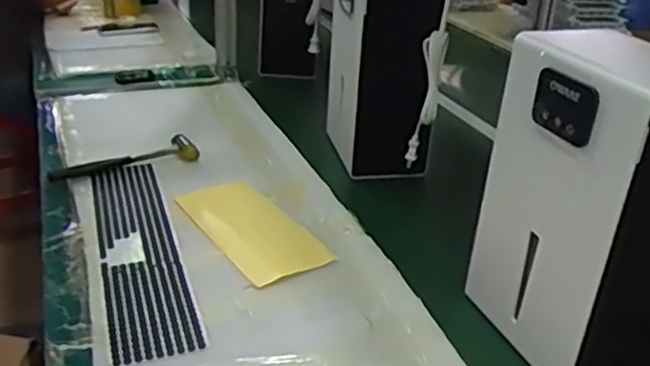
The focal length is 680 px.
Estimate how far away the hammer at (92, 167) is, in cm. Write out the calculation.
Edges: (47, 173), (199, 151)
Physical span across the view ≈ 26.3 cm
Span in pixels = √((199 − 47)² + (173 − 151)²) = 154 px
Depth = focal length × physical span ÷ span in pixels = 680 × 26.3 ÷ 154 = 116.1 cm
